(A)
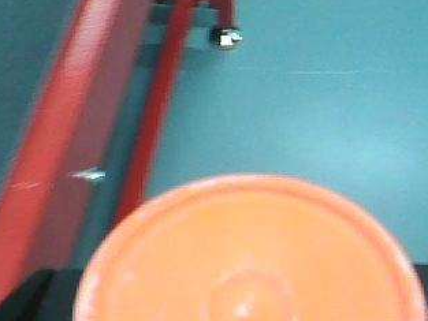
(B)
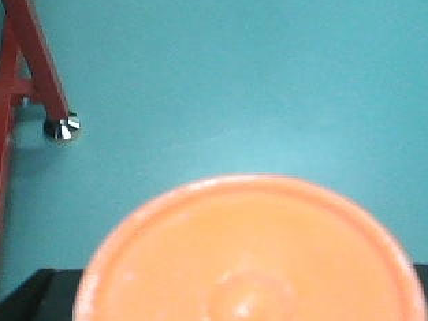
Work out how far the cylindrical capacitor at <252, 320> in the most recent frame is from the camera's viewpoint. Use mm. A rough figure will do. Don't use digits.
One hundred five millimetres
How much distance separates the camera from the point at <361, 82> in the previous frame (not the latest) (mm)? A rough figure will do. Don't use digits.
One thousand five hundred twenty-three millimetres
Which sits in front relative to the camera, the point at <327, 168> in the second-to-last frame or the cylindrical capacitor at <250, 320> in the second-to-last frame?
The cylindrical capacitor at <250, 320> in the second-to-last frame
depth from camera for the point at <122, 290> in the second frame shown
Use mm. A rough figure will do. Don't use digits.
One hundred eleven millimetres
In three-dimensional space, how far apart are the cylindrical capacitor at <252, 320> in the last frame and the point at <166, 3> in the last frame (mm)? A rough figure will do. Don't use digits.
One thousand five hundred forty-five millimetres
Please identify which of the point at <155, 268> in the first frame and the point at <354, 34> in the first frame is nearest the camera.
The point at <155, 268> in the first frame
